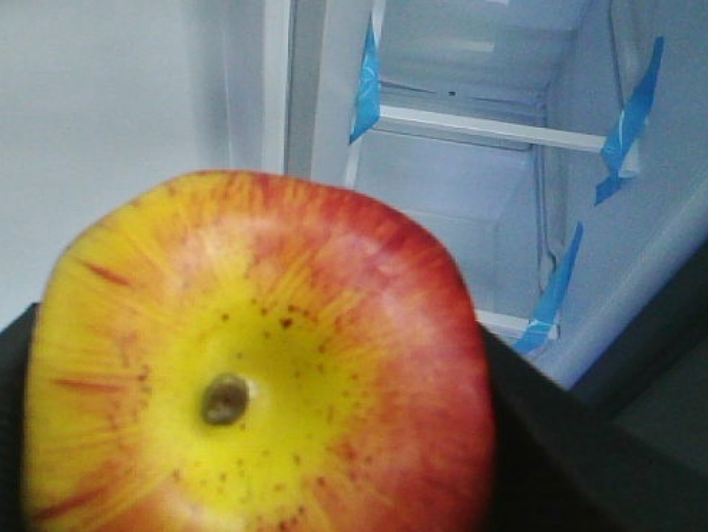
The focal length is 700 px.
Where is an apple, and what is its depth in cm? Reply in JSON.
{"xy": [258, 372], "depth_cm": 9.0}
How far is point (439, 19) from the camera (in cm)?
109.2
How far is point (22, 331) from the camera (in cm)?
10.0
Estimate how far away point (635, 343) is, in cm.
76.2
